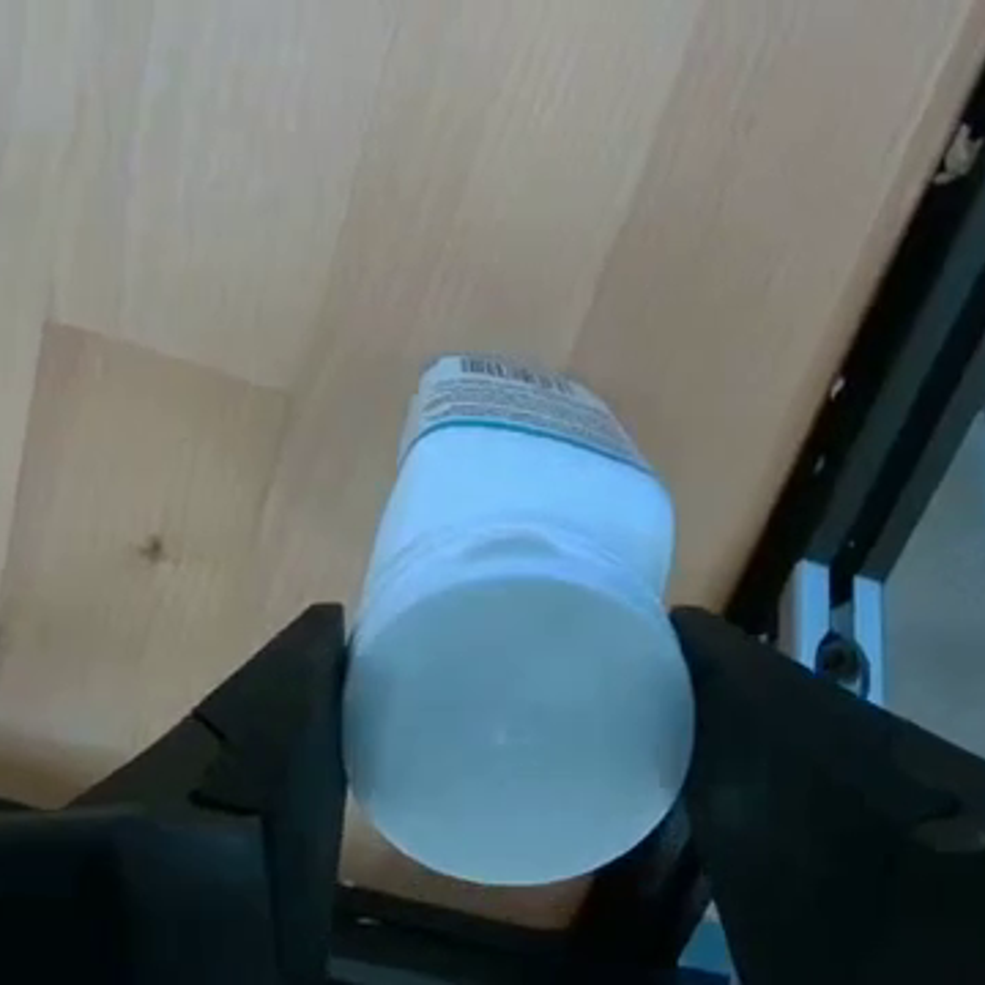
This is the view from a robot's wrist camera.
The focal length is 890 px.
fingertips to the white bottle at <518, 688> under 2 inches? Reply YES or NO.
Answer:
YES
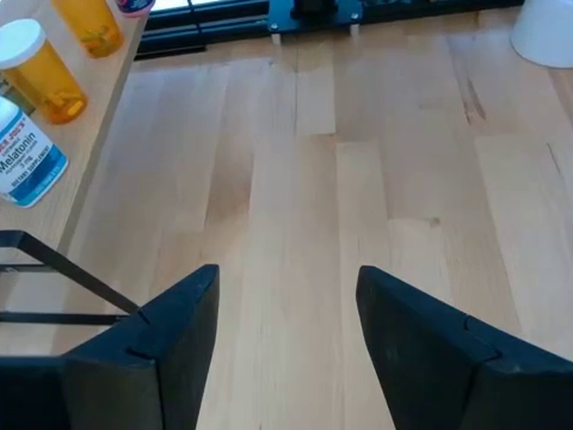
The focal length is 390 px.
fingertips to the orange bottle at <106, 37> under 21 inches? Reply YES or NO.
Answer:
YES
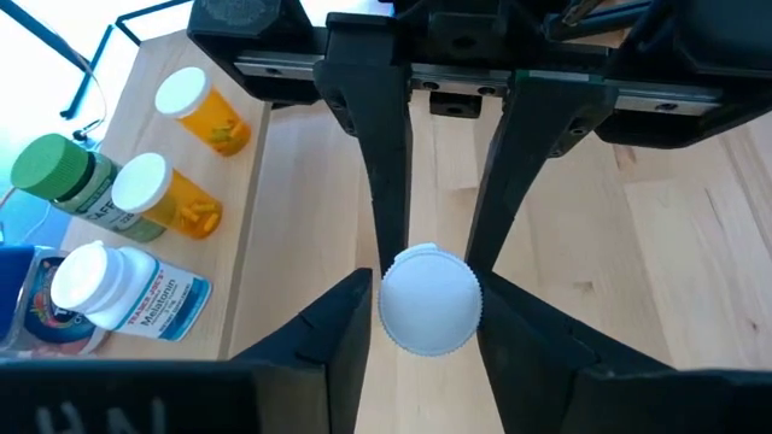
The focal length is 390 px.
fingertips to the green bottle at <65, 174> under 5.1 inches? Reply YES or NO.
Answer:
NO
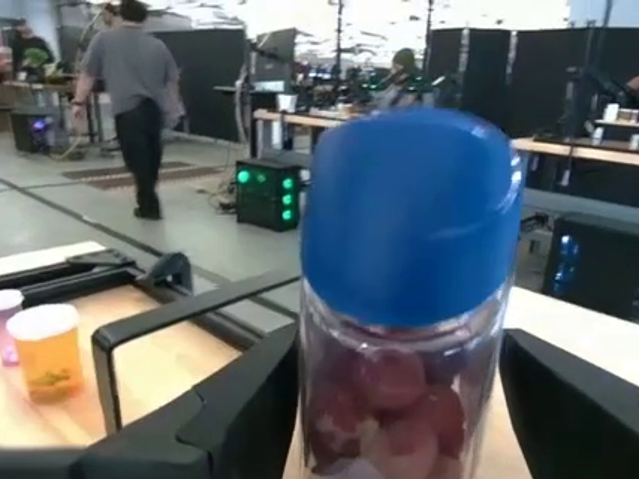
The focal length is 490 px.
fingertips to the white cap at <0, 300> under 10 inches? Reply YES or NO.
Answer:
NO
